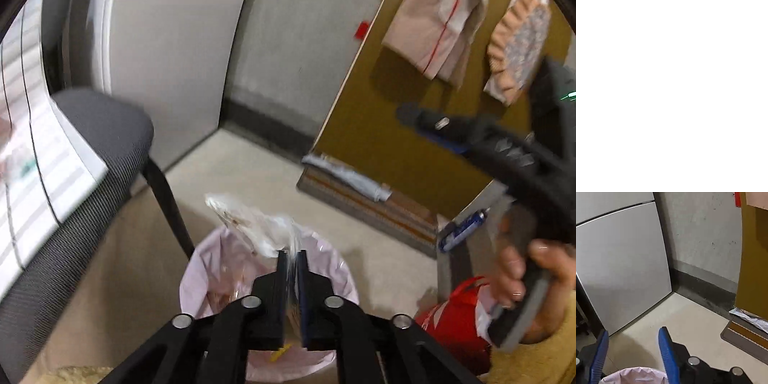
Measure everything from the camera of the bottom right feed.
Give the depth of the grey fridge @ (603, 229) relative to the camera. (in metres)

0.547 metres

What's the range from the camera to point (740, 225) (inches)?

23.1 inches

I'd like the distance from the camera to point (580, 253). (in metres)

0.505 metres

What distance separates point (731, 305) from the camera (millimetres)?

846 millimetres

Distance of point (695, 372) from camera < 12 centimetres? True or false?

True

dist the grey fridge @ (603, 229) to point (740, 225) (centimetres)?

59.0 centimetres

